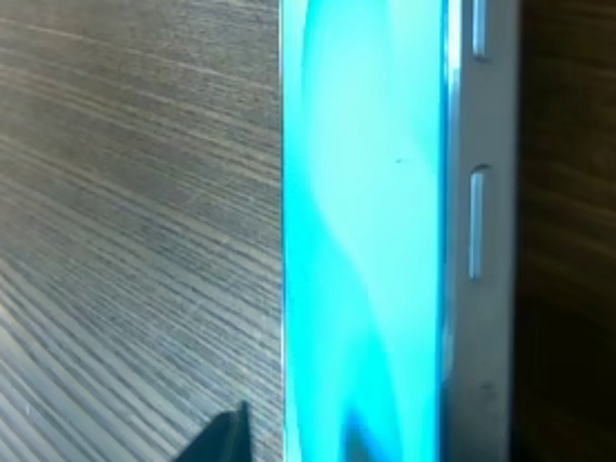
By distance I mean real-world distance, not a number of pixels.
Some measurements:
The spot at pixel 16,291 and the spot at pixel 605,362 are 18.2 cm apart.
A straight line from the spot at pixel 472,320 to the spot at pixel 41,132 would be 16.7 cm long.
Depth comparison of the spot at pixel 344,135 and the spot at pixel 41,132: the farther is the spot at pixel 41,132.
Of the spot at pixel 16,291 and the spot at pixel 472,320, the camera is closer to the spot at pixel 472,320.
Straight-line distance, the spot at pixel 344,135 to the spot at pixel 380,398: 3.2 cm.
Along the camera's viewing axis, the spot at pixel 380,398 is 8.4 cm out.
